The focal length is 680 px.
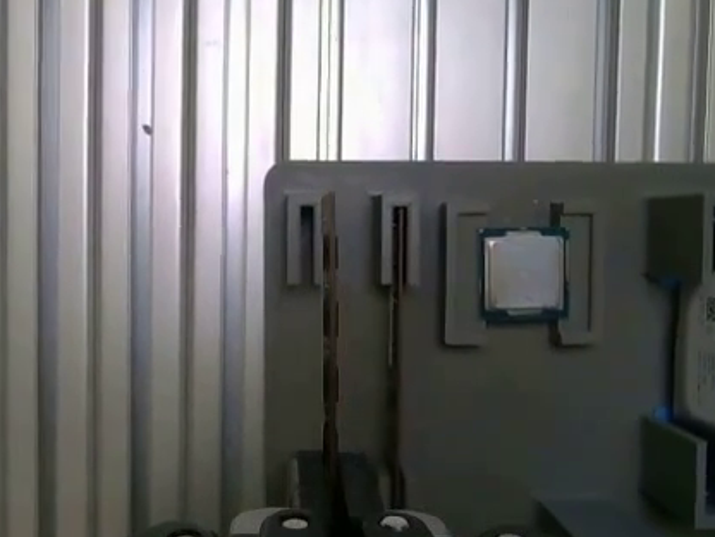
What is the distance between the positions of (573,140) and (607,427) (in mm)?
123

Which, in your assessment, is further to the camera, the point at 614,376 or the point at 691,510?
the point at 614,376

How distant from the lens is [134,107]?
27.6 centimetres

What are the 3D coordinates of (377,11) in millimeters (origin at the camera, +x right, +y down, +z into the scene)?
(8, -108, 286)

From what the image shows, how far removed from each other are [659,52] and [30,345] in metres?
0.296

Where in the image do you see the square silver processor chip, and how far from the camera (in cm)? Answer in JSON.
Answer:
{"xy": [525, 271], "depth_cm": 28.0}

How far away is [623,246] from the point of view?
29.6 cm

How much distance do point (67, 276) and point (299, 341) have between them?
0.334 feet

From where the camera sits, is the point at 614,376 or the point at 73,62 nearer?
the point at 73,62

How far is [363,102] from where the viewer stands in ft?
0.943

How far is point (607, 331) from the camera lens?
0.978ft

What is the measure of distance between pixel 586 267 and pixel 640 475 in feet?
0.309

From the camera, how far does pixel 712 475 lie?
0.899ft

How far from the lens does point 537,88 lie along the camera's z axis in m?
0.296

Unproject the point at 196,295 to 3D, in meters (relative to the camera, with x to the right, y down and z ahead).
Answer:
(-0.068, 0.011, 0.282)

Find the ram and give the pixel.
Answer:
(329, 339)

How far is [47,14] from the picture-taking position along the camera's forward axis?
0.270m

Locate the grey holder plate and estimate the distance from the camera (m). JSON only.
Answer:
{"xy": [588, 425], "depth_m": 0.300}

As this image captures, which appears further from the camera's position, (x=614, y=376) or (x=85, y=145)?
(x=614, y=376)

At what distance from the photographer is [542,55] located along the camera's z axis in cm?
29.6
